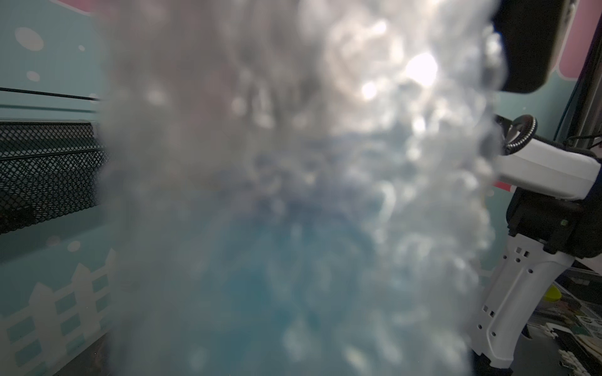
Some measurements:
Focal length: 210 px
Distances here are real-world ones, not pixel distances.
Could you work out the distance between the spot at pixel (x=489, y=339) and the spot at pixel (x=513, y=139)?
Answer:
About 307 mm apart.
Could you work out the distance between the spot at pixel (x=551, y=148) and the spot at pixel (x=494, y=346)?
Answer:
About 299 mm apart.
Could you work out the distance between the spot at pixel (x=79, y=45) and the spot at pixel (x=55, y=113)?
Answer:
About 136 mm apart.
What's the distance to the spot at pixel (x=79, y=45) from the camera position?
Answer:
Its depth is about 411 mm.
